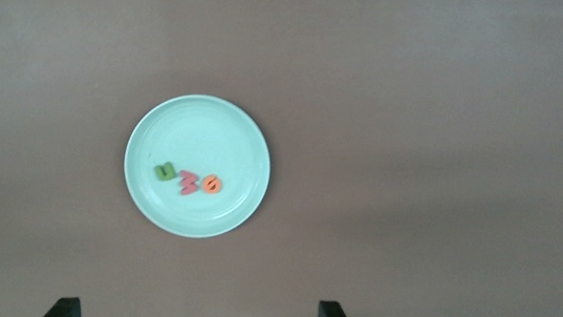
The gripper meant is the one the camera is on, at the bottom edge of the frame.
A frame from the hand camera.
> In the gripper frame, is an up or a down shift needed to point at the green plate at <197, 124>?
Up
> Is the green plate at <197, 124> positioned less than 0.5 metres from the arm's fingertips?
Yes
